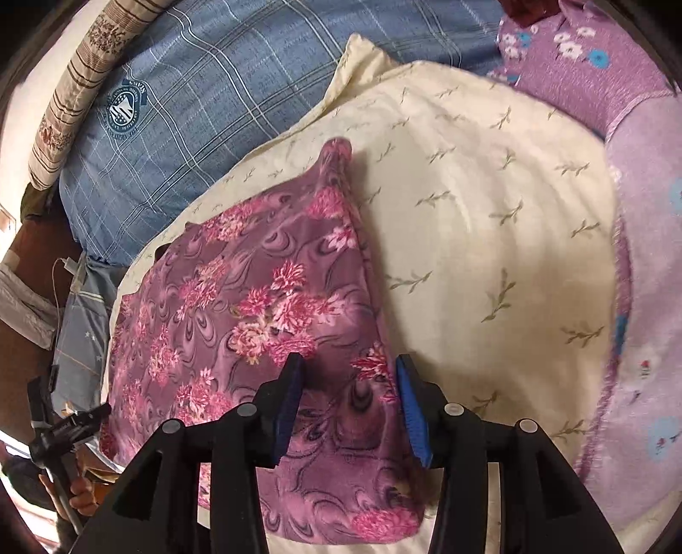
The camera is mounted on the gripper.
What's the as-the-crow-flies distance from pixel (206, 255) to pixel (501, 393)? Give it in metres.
approx. 0.234 metres

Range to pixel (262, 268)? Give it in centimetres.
approx. 14.9 centimetres

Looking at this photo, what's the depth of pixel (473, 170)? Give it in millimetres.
approx. 147 millimetres

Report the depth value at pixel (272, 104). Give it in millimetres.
approx. 316 millimetres

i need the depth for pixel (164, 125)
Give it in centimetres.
approx. 33.3 centimetres

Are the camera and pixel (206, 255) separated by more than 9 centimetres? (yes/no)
yes

